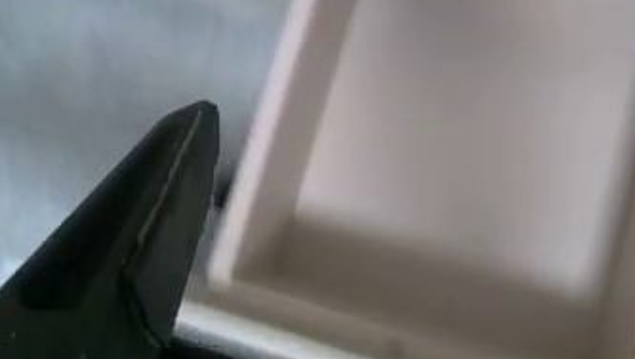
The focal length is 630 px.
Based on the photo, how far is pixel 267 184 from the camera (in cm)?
56.1

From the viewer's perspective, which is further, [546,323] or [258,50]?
[258,50]

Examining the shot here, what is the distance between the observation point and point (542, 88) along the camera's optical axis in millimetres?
596

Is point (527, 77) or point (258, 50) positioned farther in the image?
point (258, 50)

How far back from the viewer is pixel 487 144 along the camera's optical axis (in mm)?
611

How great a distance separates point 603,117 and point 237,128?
591mm

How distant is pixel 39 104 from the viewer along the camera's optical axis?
3.648ft

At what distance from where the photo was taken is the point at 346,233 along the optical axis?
2.096 ft

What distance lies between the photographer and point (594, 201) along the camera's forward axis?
0.580 meters

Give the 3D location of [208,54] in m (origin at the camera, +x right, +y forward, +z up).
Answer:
(-0.168, 1.015, 0.200)

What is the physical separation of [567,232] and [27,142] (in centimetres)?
91.0

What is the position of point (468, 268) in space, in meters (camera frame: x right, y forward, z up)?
(0.150, 0.607, -0.087)

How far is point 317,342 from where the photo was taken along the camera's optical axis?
0.462m

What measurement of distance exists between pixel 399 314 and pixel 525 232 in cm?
14.8

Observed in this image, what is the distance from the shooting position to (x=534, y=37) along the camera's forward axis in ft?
1.944

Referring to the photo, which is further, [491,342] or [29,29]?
[29,29]

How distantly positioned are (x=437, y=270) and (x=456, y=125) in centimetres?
14.6

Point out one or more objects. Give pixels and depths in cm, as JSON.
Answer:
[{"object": "open drawer", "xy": [450, 237], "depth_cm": 61.3}]
